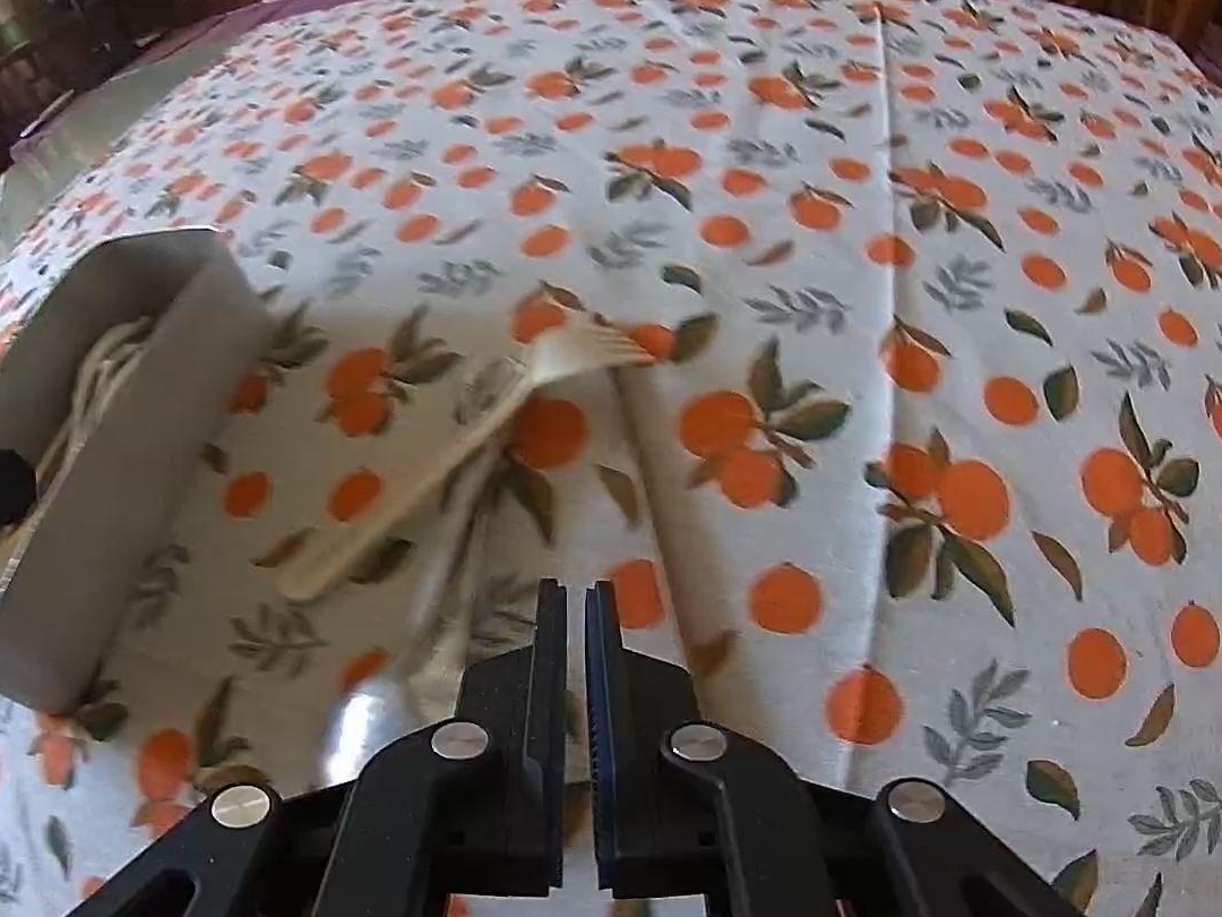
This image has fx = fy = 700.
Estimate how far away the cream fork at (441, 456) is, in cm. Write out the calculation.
Actual size ~ 14.6 cm
Endpoints: (274, 574), (618, 332)
Apparent size = sqrt((618 - 274)**2 + (574 - 332)**2) = 421 px
Depth = focal length * actual size / apparent size = 700 * 14.6 / 421 = 24.3 cm
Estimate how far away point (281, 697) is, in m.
0.189
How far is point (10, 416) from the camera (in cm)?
25.6
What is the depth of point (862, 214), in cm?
27.0
